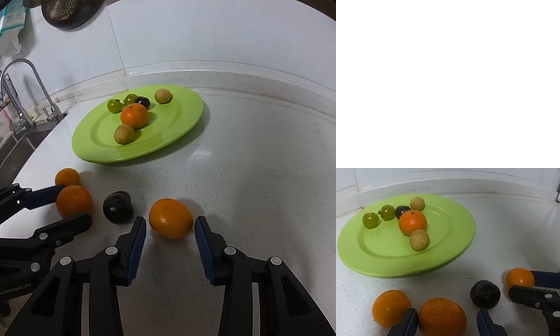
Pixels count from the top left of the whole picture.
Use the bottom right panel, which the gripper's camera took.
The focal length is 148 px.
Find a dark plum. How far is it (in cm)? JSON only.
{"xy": [485, 294], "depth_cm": 13.2}
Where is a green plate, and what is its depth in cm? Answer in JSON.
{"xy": [449, 245], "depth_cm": 18.4}
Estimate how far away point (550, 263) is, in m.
0.200
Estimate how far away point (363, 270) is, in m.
0.147
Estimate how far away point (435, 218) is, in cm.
24.0
